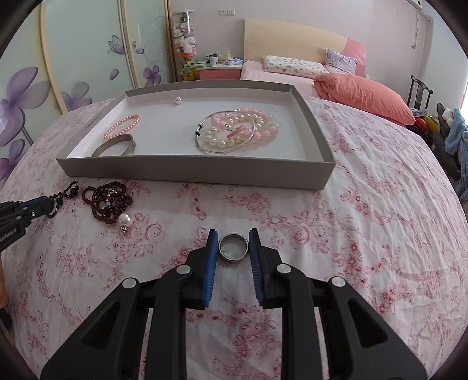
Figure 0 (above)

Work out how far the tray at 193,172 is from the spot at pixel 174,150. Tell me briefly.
6.3 cm or so.
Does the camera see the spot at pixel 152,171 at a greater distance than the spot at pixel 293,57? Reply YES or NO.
NO
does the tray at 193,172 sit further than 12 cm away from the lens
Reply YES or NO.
YES
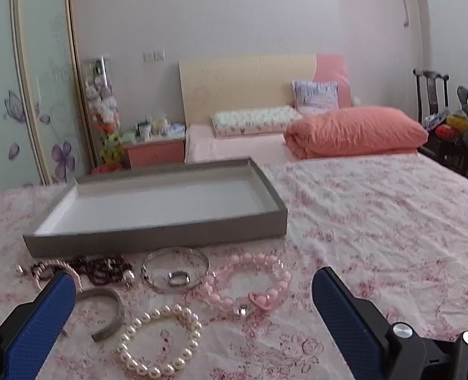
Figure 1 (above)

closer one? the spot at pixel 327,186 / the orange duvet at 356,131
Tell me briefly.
Looks like the spot at pixel 327,186.
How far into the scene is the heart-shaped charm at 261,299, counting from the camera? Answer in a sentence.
It's 22.8 cm away.
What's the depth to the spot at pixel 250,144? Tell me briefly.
175.9 cm.
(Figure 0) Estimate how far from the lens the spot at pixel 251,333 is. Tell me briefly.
8.6 cm.
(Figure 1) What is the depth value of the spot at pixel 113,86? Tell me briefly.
Somewhere near 216.8 cm.
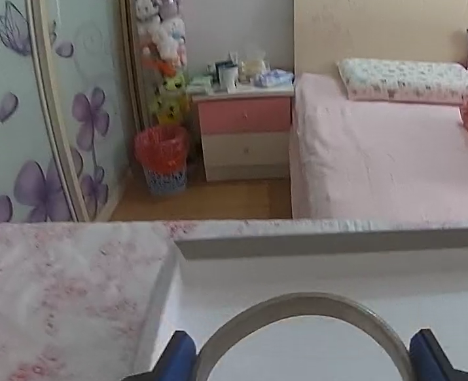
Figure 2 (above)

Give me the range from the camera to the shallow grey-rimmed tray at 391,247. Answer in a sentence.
It's about 23.4 cm away.
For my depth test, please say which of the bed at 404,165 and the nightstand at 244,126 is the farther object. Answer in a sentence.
That's the nightstand.
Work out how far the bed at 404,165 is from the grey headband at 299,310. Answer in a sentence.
I'd say 106.3 cm.
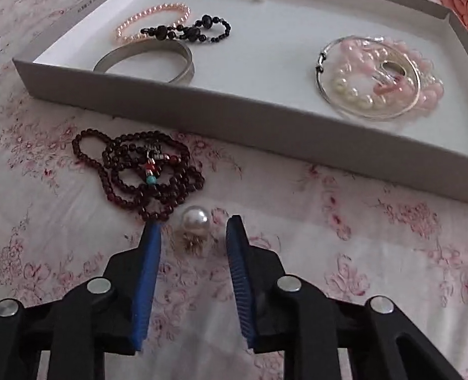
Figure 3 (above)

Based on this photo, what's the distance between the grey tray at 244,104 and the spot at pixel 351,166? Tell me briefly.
About 6.1 cm apart.
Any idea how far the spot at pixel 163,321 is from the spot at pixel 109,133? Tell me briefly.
Best guess: 10.7 cm.
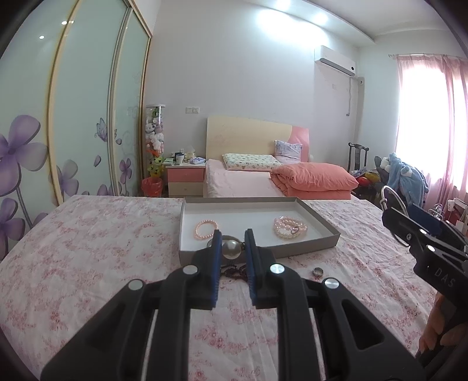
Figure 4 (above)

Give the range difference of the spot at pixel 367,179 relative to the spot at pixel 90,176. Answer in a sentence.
I'd say 90.9 cm.
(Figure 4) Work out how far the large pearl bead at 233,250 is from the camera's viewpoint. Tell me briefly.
Somewhere near 11.9 cm.
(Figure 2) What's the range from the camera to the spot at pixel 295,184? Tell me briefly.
Close to 148.6 cm.
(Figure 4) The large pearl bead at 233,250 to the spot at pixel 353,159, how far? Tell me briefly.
Looks like 299.9 cm.
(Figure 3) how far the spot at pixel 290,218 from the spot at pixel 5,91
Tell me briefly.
23.0 cm
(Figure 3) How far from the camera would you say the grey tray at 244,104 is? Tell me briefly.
Roughly 13.0 cm from the viewpoint.
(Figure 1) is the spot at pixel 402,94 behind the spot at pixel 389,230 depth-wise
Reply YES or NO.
YES
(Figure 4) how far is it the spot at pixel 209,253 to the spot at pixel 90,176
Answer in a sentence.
It comes to 142.1 cm.
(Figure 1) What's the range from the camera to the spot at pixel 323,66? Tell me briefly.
Depth: 226.5 cm.
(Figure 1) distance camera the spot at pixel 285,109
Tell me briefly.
Estimated at 221.5 cm.
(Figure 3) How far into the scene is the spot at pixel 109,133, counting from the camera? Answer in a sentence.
It's about 16.3 cm away.
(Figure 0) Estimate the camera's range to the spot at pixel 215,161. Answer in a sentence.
The depth is 13.8 cm.
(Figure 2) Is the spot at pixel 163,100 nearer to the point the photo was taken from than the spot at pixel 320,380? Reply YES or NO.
NO
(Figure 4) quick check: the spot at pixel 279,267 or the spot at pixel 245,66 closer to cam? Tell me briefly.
the spot at pixel 279,267
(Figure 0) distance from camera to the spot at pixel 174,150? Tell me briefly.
Roughly 19.4 cm from the viewpoint.
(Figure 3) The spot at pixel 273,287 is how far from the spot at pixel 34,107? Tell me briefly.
About 19.4 cm apart.
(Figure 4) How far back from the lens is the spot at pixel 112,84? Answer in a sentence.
I'd estimate 108.9 cm.
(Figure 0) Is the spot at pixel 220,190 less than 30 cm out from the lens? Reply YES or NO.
YES
